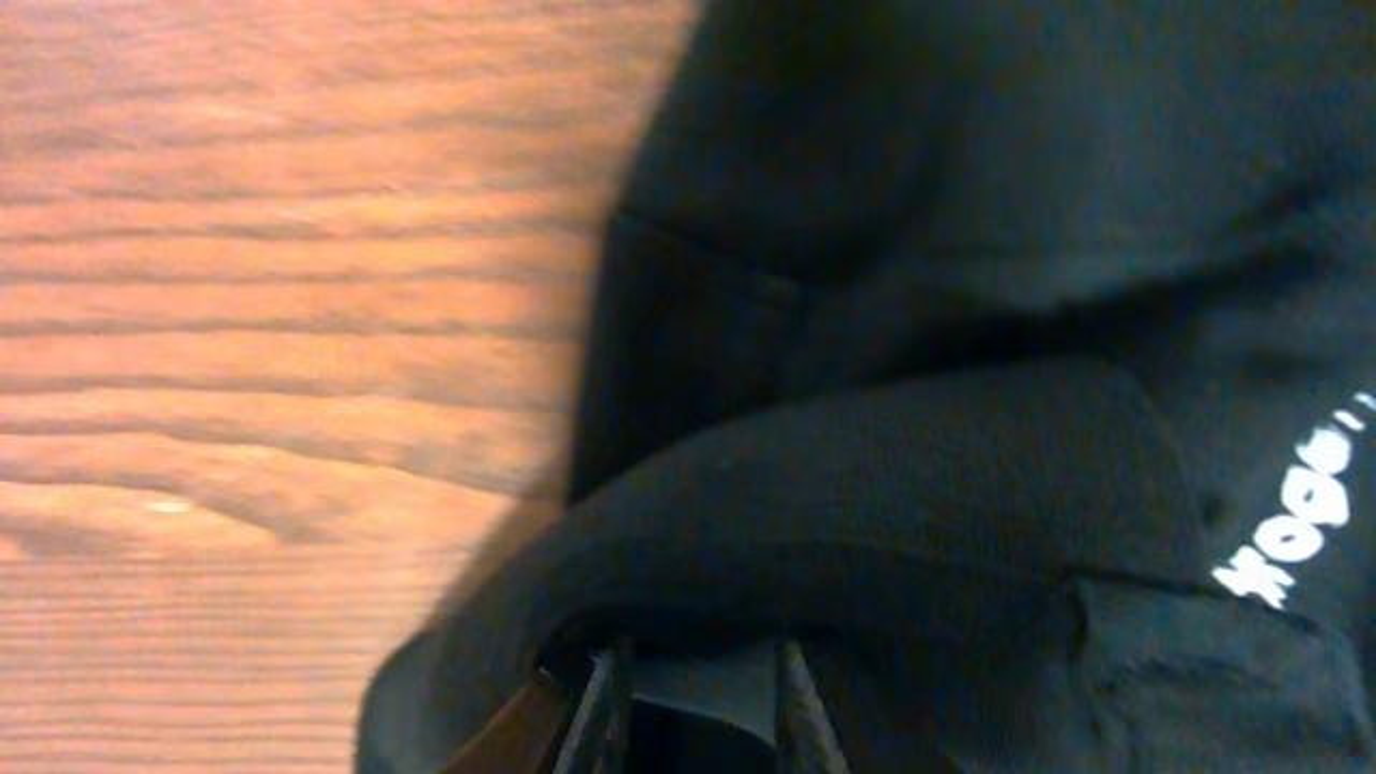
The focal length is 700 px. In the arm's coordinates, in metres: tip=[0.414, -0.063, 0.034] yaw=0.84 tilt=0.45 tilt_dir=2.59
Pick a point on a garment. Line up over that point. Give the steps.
Garment: pixel (977, 405)
Where the gripper would land: (708, 554)
Gap right in the image: about 0.048 m
Gap up in the image: about 0.031 m
Image right, in the arm's axes = (cos(yaw), sin(yaw)) = (cos(0.84), sin(0.84)) = (0.667, 0.745)
Image up, in the arm's axes = (-sin(yaw), cos(yaw)) = (-0.745, 0.667)
Move = gap right * image right + gap up * image up = 0.048 * (0.667, 0.745) + 0.031 * (-0.745, 0.667) = (0.009, 0.056) m
Goal = tip + move = (0.414, -0.063) + (0.009, 0.056) = (0.423, -0.007) m
Distance to move = sqrt(0.009^2 + 0.056^2) = 0.057 m
Lined up to begin with (within 0.02 m)? 0.057 >= 0.02, so no
